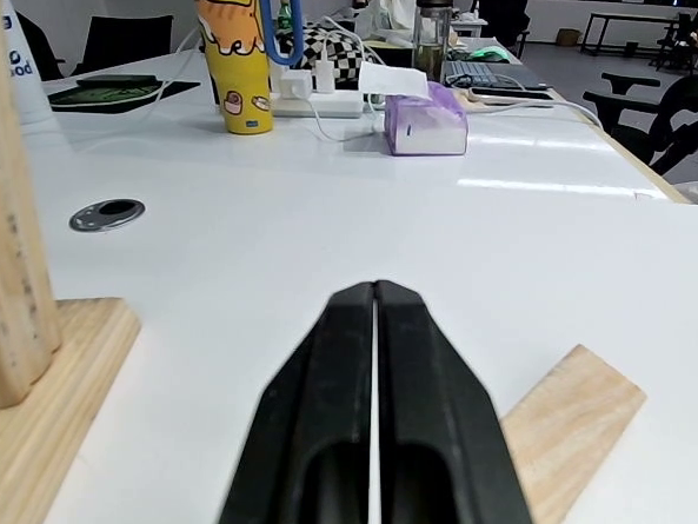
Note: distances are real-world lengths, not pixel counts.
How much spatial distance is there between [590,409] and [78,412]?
221mm

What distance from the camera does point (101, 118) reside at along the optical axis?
0.617 m

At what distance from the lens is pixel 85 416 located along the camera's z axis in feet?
0.532

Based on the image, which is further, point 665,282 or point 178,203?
point 178,203

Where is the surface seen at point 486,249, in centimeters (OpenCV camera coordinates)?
(11.1, -1.0, 28.4)

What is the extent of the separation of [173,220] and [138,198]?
0.219ft

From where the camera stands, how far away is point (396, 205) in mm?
351

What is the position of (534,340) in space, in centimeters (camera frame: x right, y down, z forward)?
(10.9, 4.6, 20.3)

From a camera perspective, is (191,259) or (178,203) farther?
(178,203)

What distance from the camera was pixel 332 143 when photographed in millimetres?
518

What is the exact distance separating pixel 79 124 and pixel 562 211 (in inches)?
27.22

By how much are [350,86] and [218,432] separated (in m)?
0.698

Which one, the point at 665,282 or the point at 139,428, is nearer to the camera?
the point at 139,428

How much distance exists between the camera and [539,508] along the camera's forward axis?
116 mm

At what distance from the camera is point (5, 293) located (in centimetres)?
13.8

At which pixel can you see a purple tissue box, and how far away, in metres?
(426, 118), 0.447 metres

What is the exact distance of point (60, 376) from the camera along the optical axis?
0.161 metres

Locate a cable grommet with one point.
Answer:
(106, 213)

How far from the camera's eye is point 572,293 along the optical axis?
236 mm
